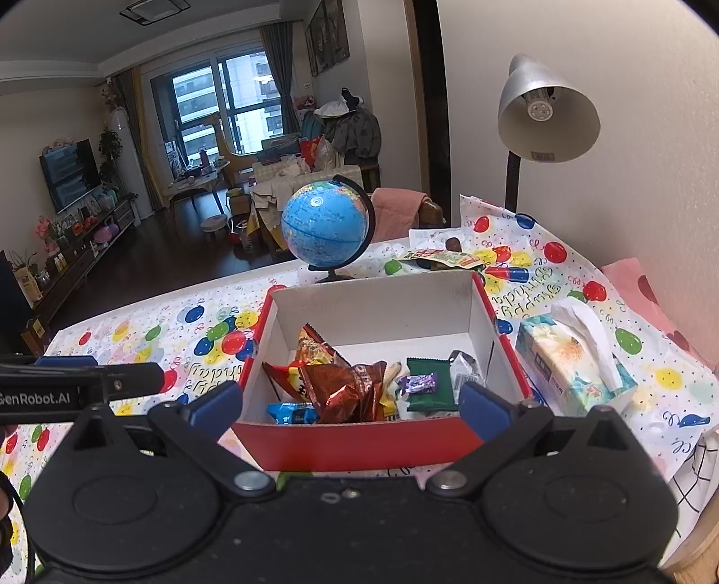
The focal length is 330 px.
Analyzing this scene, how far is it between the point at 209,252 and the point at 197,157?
2582 mm

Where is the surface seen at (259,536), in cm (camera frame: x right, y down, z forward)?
(-1.5, 3.6, 4.2)

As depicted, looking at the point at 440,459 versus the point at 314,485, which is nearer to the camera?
the point at 314,485

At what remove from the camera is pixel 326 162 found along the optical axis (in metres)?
2.05

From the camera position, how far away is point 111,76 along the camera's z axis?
287.9 centimetres

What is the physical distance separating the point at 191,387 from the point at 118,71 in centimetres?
504.5

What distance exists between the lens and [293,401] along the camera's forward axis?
1.345 feet

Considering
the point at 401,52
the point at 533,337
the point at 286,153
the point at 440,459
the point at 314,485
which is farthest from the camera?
the point at 286,153

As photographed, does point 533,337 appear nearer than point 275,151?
Yes

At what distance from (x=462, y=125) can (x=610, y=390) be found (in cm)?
102.0

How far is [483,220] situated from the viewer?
653 mm

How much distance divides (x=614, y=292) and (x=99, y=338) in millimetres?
1021

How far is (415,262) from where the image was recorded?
0.67m

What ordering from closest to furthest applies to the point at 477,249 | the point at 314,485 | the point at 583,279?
the point at 314,485 < the point at 583,279 < the point at 477,249

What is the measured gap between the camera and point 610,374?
267 mm

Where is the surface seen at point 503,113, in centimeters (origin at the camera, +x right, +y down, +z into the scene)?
(18.2, -23.4, 32.8)

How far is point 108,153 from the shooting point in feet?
10.50

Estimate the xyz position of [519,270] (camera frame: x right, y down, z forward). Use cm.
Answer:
(30.0, -6.5, 54.9)

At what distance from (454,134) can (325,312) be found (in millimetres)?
956

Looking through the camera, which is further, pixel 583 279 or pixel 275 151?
pixel 275 151

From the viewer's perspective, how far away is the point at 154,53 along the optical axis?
2.81 metres

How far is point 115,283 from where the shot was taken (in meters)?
2.50

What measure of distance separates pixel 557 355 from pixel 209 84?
17.067 ft
